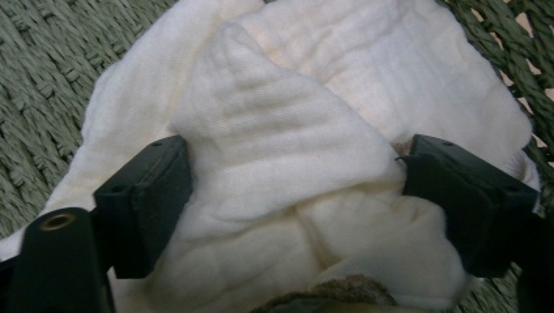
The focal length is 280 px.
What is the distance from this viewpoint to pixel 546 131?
0.371 ft

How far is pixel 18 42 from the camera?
10.3 cm

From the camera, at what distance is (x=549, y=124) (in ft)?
0.375

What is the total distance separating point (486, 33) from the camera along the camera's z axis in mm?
107
